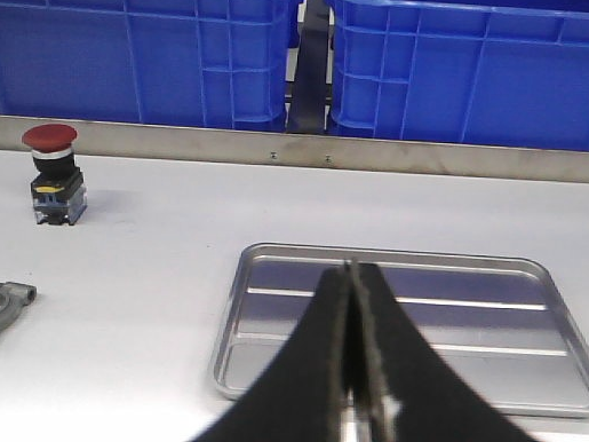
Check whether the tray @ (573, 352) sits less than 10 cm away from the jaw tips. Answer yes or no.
no

